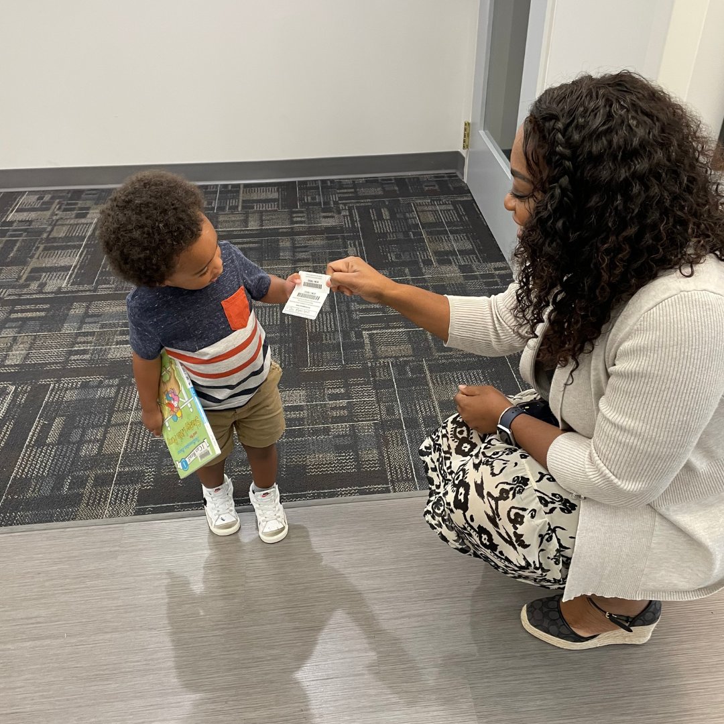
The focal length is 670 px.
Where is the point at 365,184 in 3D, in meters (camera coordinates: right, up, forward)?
(0.01, 0.84, 3.17)

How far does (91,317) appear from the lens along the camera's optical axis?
91.1 inches

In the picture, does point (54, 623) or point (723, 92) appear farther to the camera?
point (723, 92)

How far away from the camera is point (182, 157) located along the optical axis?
3121 mm

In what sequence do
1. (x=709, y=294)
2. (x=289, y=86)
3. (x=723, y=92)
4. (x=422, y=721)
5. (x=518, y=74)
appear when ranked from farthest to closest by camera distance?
(x=289, y=86) → (x=518, y=74) → (x=723, y=92) → (x=422, y=721) → (x=709, y=294)

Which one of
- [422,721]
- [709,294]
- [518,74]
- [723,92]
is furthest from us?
[518,74]

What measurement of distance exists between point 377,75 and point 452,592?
2.35 meters

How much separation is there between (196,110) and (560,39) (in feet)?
5.49

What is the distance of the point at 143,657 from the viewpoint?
1.32 meters

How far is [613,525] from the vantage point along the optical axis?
41.8 inches

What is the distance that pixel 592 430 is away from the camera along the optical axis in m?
1.10

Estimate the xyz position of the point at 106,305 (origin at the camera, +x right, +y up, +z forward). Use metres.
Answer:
(-0.91, 0.20, 2.38)

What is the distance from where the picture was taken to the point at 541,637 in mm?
1321

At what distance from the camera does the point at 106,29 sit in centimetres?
279

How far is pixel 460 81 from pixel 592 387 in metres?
2.35

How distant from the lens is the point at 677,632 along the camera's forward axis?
4.38 ft

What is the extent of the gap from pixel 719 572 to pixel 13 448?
5.48ft

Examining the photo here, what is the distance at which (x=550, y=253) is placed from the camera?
37.2 inches

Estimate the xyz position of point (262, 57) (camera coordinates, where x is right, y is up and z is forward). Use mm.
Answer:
(-430, 1314, 2891)

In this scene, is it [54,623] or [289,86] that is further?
[289,86]

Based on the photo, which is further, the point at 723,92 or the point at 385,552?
the point at 723,92

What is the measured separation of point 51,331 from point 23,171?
1273 millimetres

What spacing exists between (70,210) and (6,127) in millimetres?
474
